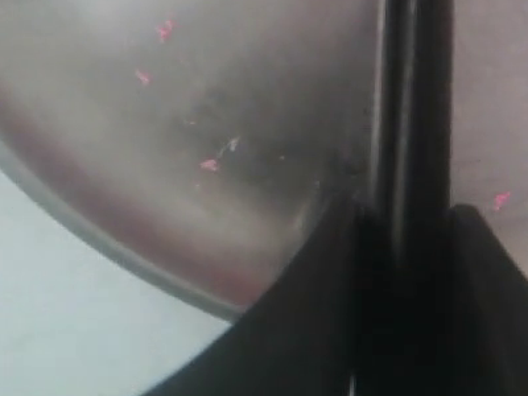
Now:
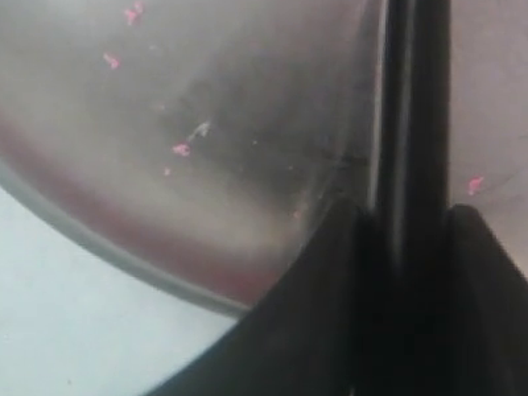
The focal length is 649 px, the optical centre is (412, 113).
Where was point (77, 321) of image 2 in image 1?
[103, 334]
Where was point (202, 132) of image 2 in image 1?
[231, 147]
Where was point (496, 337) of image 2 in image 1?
on the gripper
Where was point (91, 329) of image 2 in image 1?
[117, 342]
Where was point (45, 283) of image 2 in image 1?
[72, 296]
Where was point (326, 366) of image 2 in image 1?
on the gripper
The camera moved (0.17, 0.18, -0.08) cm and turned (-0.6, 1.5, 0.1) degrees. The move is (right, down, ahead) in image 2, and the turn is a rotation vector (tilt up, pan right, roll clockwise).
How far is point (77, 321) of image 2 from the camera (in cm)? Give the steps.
Same point in image 1: (103, 334)
Lens distortion: small
Without the rotation = (103, 334) rotated by (0.6, -1.5, -0.1) degrees = (83, 330)
Parallax in y = 330 - 321 = 9 px, too small to triangulate
Depth ≈ 14.2 cm
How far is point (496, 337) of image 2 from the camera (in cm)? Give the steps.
Same point in image 1: it moves with the camera, so can't triangulate
Depth ≈ 7.7 cm
